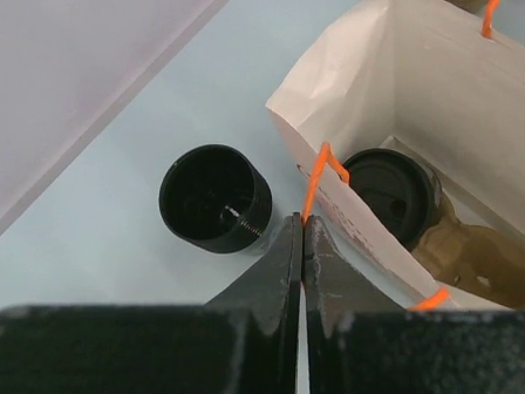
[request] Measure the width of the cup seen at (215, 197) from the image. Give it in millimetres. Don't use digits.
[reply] One hundred one millimetres.
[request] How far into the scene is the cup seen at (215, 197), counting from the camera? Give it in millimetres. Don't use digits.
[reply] Four hundred sixty-one millimetres.
